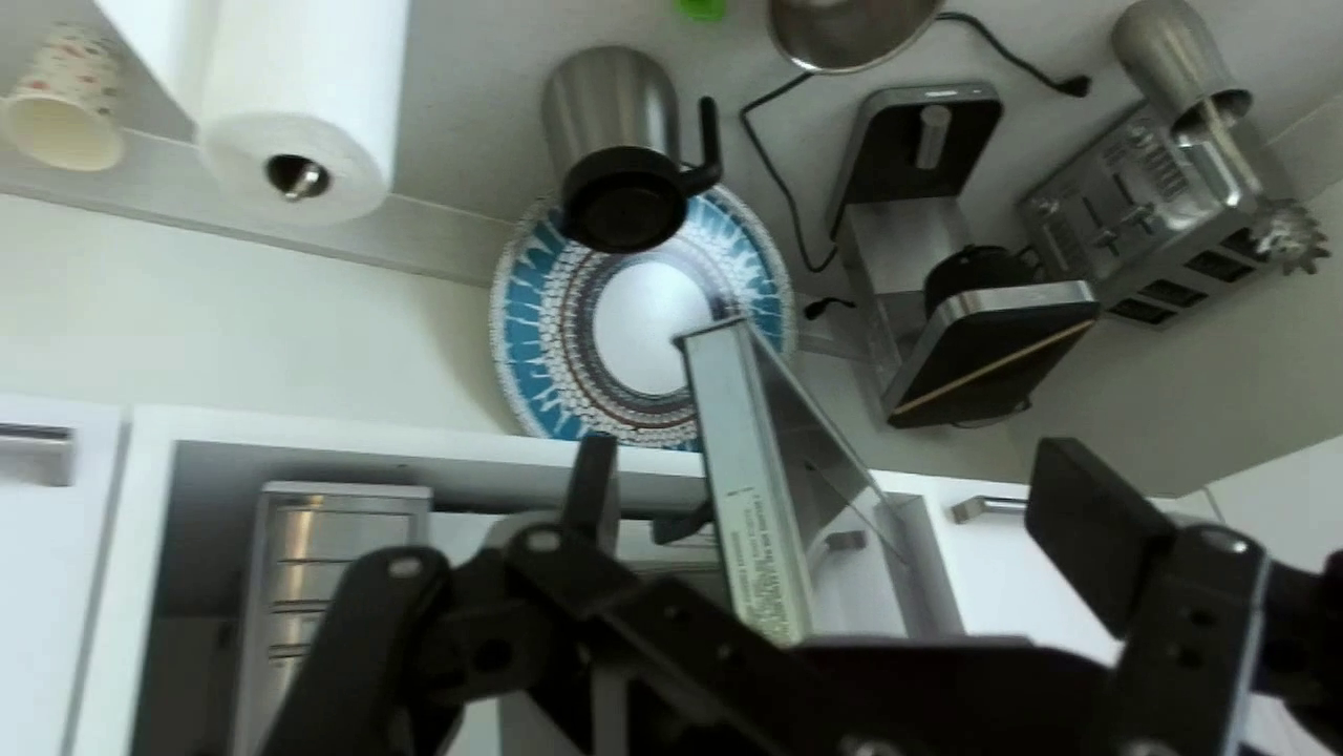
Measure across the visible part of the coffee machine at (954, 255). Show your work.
Physical span ≈ 41.7 cm
Opposite edges: (895, 88), (1010, 414)
Span in the image = √((1010 - 895)² + (414 - 88)²) = 346 px
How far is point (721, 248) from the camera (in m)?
1.009
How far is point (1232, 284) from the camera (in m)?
1.061
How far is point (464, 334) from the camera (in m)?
0.914
